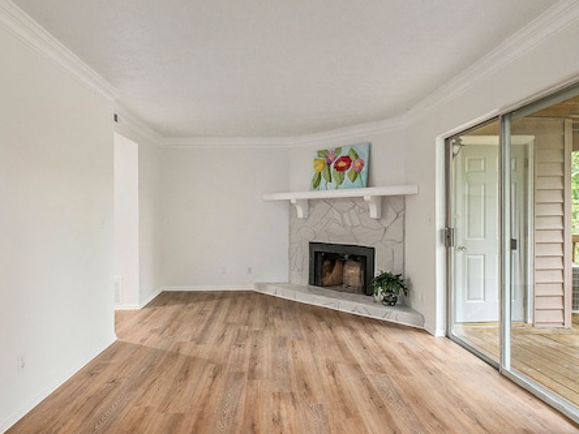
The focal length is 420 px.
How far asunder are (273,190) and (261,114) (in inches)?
76.2

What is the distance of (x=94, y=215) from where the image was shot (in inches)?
141

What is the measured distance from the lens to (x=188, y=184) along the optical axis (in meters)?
6.64

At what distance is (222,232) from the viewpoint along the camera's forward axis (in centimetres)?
672

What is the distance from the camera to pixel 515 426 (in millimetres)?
2531

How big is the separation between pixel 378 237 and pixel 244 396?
3.32 m

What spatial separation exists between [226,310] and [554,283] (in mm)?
3684

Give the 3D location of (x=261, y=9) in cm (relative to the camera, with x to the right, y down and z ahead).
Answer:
(-17, -120, 241)

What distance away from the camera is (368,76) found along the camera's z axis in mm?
3682

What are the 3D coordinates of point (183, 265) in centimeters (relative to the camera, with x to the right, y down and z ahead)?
(-173, 78, 666)

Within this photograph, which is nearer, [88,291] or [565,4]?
[565,4]

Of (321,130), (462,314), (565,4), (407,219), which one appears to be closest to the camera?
(565,4)

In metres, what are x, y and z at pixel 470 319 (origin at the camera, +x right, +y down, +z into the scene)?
(1.73, 0.99, 4.11)

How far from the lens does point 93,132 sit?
3.58 meters

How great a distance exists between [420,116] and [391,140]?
738 millimetres

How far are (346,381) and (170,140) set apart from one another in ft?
15.7

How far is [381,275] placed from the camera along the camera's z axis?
5260 mm

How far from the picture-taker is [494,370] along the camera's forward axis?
3457 millimetres

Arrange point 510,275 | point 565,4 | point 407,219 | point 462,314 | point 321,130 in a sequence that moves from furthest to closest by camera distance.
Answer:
point 321,130 > point 407,219 > point 462,314 > point 510,275 > point 565,4

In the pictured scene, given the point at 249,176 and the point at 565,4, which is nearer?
the point at 565,4

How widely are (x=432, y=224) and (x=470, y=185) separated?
0.61m

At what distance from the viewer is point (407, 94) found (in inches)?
169
